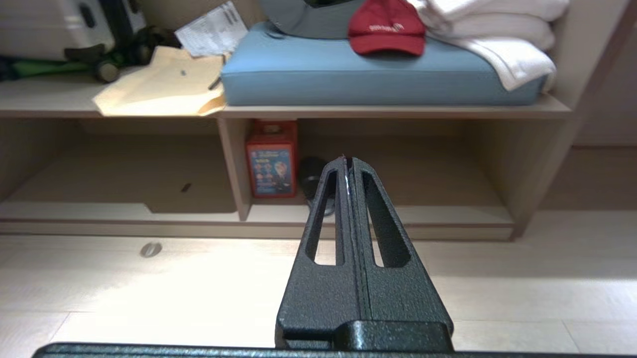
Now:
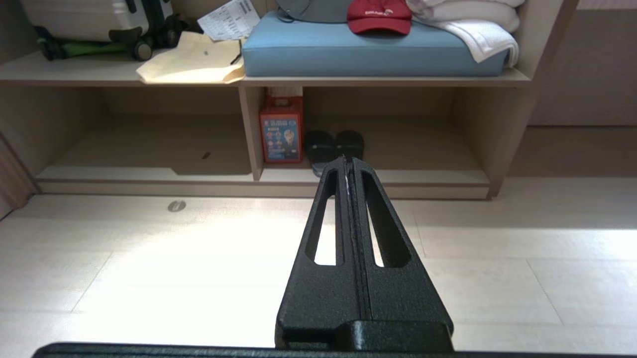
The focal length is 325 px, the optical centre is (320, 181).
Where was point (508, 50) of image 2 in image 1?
[546, 76]
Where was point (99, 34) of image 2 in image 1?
[52, 53]
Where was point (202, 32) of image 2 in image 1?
[180, 46]
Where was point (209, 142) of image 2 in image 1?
[191, 170]
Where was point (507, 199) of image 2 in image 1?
[533, 239]
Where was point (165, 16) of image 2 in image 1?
[135, 29]
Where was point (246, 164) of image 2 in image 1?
[230, 200]
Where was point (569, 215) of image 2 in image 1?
[606, 260]
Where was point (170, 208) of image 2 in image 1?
[143, 252]
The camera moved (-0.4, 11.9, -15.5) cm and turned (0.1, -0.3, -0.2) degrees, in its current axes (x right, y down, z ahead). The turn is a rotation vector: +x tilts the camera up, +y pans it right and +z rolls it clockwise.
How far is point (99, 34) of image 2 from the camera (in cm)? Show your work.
Same point in image 1: (52, 53)
Lens distortion: small
Corrected for the turn = (52, 53) rotated by (-0.1, 0.3, 0.2) degrees = (55, 53)
Shift in x = 55 − 99 = -44 px
Pixels from centre = 55 − 320 = -265 px
Depth = (focal length × move right − pixels from centre × move ahead) / shift = (325 × (-0.4) − (-265) × (-15.5)) / (-44) = (-130 − 4107.5) / (-44) = -4237.5 / (-44) = 96.3 cm
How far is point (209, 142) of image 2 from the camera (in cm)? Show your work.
Same point in image 1: (191, 170)
Lens distortion: small
Corrected for the turn = (191, 170) rotated by (-0.1, 0.3, 0.2) degrees = (193, 170)
Shift in y = 170 − 142 = 28 px
Pixels from centre = 170 − 181 = -11 px
Depth = (focal length × move down − pixels from centre × move ahead) / shift = (325 × 11.9 − (-11) × (-15.5)) / 28 = (3867.5 − 170.5) / 28 = 3697 / 28 = 132.0 cm
